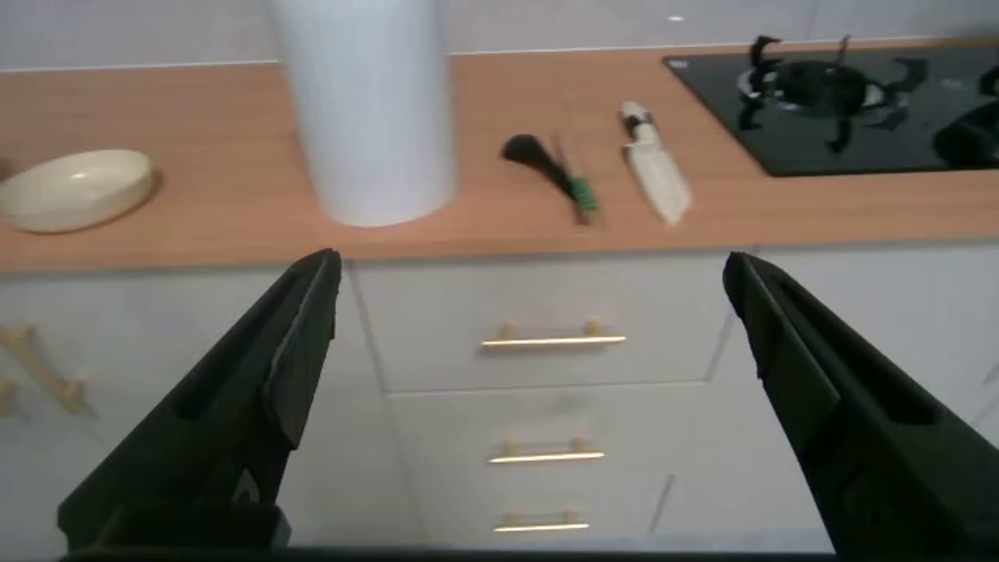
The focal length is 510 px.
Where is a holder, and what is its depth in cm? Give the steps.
Position in the image: (367, 110)
Endpoints: (297, 116), (451, 99)
Apparent size = sqrt((451 - 297)^2 + (116 - 99)^2) = 155 px
Actual size: about 12.8 cm
Distance from the camera = focal length * actual size / apparent size = 510 * 12.8 / 155 = 42.1 cm
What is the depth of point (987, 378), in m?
0.60
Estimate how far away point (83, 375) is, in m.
0.59
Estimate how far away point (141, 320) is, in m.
0.52
